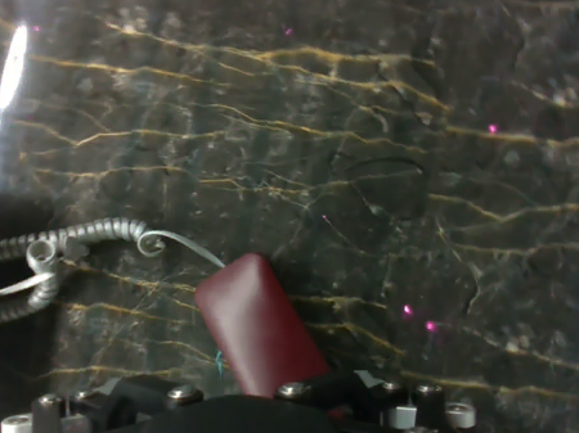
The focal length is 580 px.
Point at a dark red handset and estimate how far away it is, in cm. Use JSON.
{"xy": [263, 338], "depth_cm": 31.5}
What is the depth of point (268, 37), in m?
0.345
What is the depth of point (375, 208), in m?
0.340
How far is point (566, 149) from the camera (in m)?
0.332
